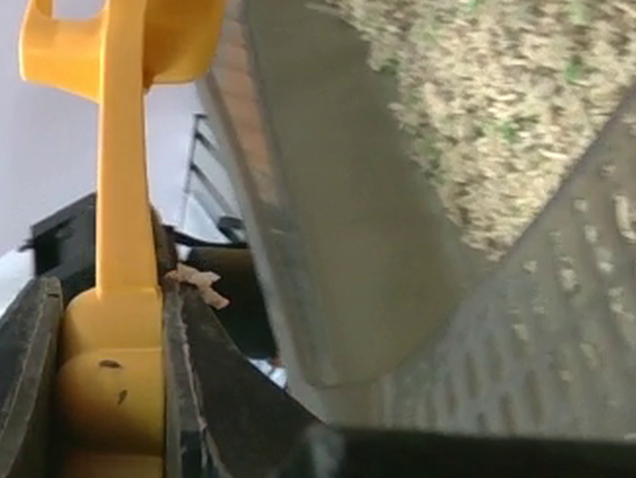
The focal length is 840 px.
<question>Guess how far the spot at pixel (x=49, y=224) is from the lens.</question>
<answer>Roughly 44.6 cm.</answer>
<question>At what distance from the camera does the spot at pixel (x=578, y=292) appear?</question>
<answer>Roughly 18.1 cm.</answer>
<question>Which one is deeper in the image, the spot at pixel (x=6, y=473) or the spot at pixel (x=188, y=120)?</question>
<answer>The spot at pixel (x=188, y=120).</answer>
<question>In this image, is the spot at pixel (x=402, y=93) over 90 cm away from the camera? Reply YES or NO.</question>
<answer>NO.</answer>
